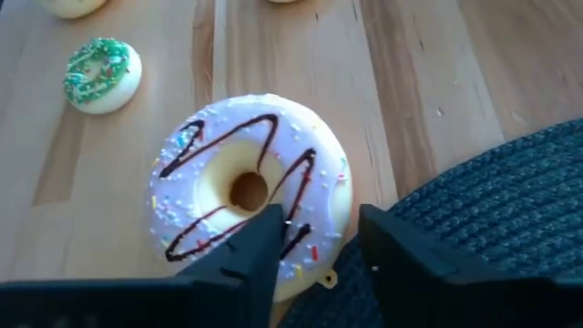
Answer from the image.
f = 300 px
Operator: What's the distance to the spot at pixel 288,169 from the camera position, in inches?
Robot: 3.9
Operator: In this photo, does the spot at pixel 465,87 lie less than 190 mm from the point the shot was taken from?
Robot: yes
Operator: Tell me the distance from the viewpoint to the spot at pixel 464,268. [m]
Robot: 0.061
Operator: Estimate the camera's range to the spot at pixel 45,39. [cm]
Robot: 23.3
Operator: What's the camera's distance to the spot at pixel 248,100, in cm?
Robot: 11.0
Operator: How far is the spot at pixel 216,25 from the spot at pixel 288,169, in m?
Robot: 0.127
